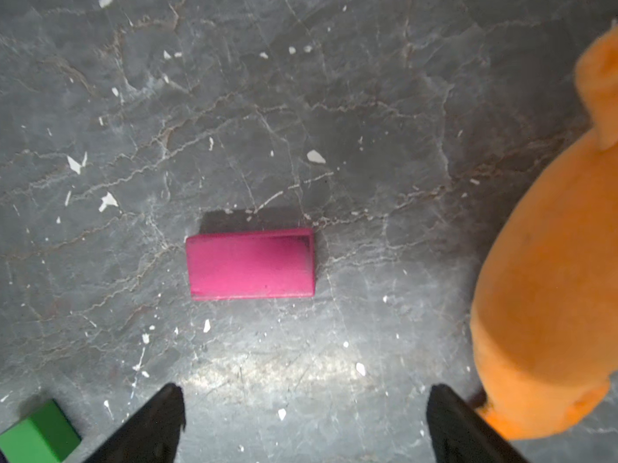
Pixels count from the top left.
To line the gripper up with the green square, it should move 152 mm to the left and 84 mm down.
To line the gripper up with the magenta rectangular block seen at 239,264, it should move 35 mm to the left and 12 mm up.
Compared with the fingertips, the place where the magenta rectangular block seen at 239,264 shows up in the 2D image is higher.
